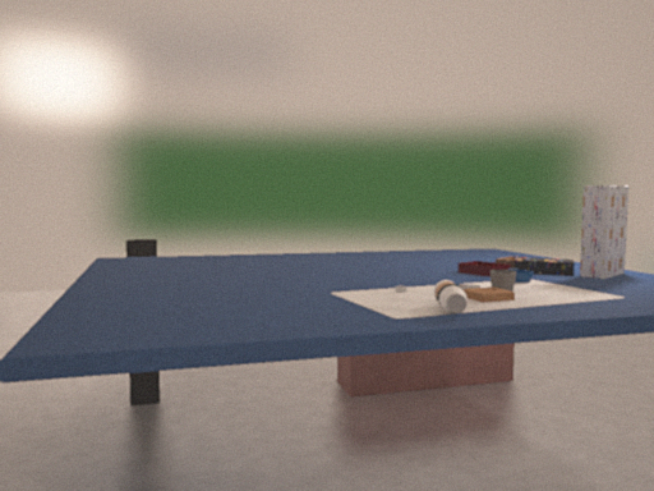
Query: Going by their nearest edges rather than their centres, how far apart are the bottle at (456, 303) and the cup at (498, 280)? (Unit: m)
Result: ~0.151 metres
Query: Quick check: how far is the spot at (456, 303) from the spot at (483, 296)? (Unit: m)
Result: ~0.147 metres
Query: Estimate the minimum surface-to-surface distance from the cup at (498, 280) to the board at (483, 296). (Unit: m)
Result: ~0.014 metres
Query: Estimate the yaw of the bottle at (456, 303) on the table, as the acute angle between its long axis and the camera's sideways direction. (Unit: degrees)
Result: ~88 deg
